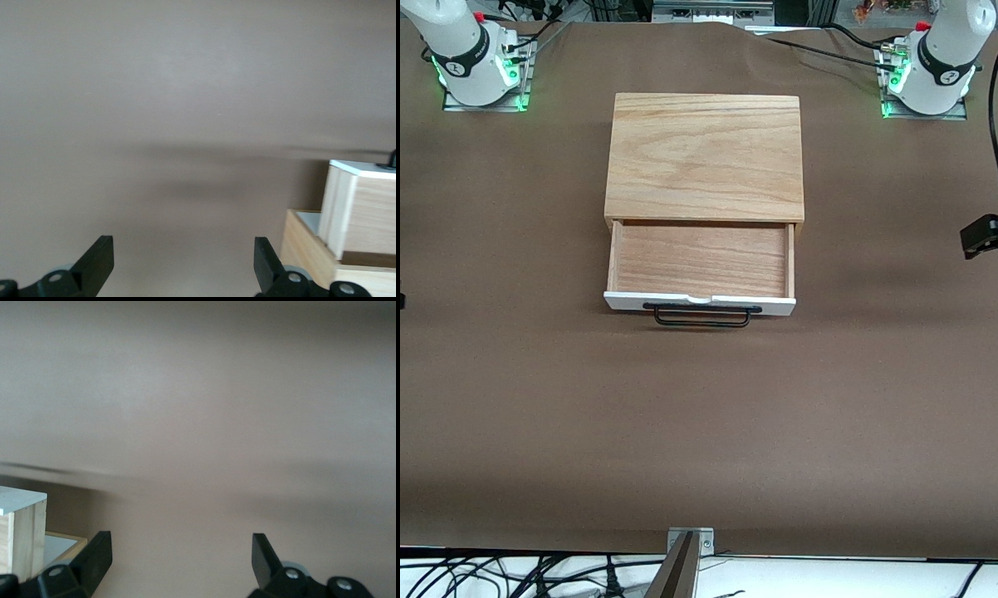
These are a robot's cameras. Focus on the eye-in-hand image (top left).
- How far do the fingertips need to slide left or right to match up with the drawer at 362,207? Answer in centimeters.
= right 26.1
- Along the approach axis only, how far from the fingertips to the drawer at 362,207? Answer in centimeters.
= 20.0
